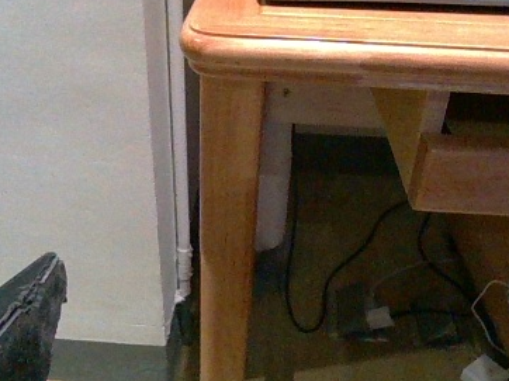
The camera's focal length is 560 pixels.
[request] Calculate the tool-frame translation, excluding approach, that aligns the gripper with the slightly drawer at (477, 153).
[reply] 13.4 cm to the right and 9.2 cm down
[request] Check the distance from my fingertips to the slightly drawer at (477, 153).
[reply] 26.6 cm
